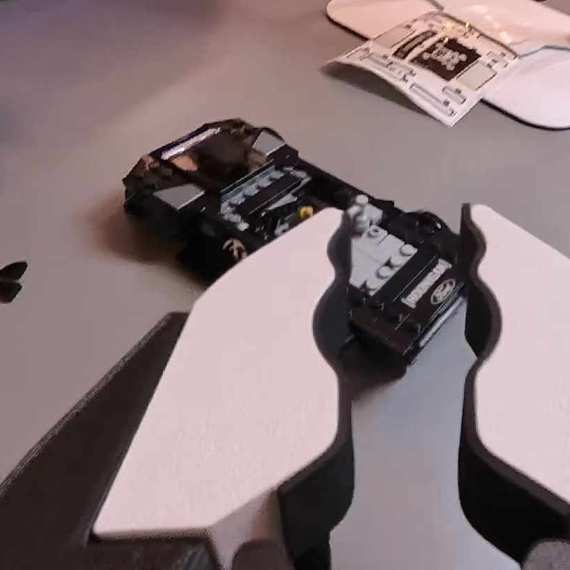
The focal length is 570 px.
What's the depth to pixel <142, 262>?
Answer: Around 262 mm.
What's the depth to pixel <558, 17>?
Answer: Around 421 mm.
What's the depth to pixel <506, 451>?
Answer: Around 68 mm.
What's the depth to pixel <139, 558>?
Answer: Around 67 mm.
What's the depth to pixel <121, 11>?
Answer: Around 431 mm.
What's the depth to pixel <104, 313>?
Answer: Around 245 mm.
